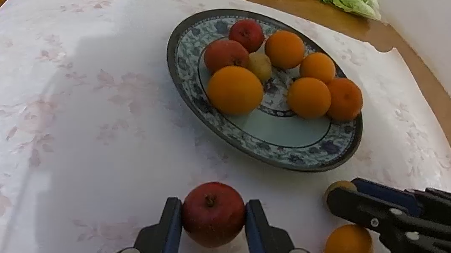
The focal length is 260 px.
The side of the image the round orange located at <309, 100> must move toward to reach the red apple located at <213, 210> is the left.
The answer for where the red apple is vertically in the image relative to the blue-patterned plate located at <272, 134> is down.
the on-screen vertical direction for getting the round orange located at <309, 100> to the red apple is down
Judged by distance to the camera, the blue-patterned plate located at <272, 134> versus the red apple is farther.
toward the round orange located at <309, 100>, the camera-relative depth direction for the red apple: farther
